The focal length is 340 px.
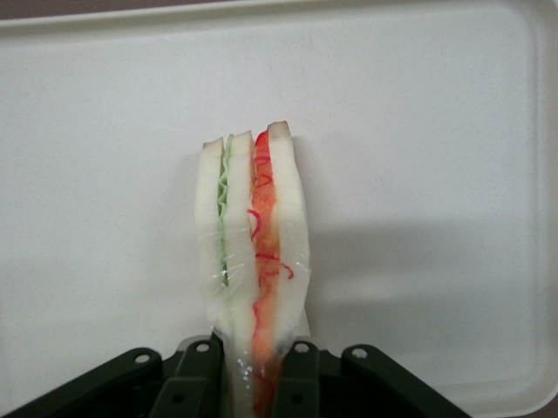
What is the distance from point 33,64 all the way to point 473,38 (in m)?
0.26

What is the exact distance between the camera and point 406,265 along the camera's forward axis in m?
0.22

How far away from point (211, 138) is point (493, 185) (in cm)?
17.9

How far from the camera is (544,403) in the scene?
8.99 inches

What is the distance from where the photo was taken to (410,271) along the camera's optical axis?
0.712ft

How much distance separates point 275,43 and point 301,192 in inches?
4.38

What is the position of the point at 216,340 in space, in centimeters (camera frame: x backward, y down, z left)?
(-12.9, 4.8, 2.5)

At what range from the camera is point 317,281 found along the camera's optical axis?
0.711 feet

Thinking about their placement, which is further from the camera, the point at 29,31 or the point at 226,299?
the point at 29,31

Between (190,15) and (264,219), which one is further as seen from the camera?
(190,15)

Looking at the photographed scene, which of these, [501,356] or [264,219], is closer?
[264,219]

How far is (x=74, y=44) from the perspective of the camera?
7.86 inches

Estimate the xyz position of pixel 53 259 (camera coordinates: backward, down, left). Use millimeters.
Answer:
(-214, 30, 145)

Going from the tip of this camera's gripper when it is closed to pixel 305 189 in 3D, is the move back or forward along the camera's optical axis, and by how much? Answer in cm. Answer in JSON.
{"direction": "forward", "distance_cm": 4.7}

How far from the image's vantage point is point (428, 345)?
8.76 inches

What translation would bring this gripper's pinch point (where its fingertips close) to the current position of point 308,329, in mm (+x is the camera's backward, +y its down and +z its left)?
(-55, 23, -29)

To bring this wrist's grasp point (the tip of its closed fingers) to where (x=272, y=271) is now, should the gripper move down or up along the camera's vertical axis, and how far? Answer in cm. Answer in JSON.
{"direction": "up", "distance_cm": 3.0}

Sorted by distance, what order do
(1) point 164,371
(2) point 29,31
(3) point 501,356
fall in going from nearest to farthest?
(1) point 164,371 < (2) point 29,31 < (3) point 501,356

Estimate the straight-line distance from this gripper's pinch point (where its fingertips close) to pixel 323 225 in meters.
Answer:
0.08

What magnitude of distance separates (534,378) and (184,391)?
247 mm

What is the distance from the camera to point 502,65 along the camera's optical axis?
0.672ft

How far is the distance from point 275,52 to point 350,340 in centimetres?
18.8

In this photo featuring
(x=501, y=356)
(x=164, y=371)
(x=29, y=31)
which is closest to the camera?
(x=164, y=371)

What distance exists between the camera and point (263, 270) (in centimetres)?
12.8

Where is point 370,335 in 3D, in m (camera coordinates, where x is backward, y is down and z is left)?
(-0.221, 0.080, -0.059)

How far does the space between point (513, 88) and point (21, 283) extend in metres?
0.33

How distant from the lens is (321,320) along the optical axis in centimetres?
21.9
